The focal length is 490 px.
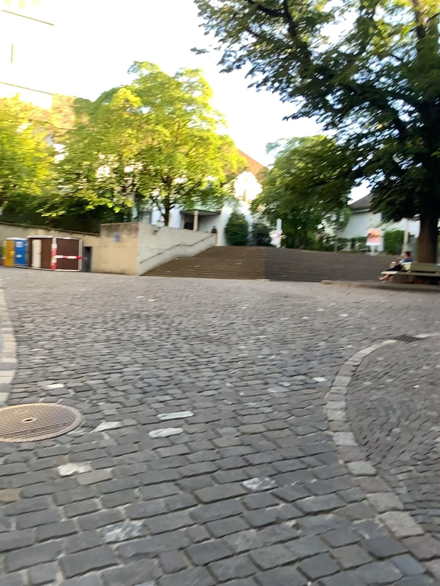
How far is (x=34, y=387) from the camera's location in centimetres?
412

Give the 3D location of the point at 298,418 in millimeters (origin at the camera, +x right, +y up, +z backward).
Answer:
(602, -1012, -3717)

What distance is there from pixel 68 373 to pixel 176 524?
256cm

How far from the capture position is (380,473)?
2.89 m

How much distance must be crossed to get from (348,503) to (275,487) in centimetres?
39

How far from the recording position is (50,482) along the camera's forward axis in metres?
2.58

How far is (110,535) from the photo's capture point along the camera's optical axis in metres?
2.16

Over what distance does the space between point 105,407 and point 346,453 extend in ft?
5.84

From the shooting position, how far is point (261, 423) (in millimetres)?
3578

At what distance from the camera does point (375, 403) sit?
408 centimetres

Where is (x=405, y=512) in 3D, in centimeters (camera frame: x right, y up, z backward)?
(95, -115, -248)

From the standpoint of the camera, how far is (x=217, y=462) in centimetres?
291

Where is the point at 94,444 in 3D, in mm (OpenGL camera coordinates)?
(-788, -993, -3064)

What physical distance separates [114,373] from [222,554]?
2.70m

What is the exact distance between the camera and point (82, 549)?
81.1 inches

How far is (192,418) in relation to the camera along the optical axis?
3559 millimetres
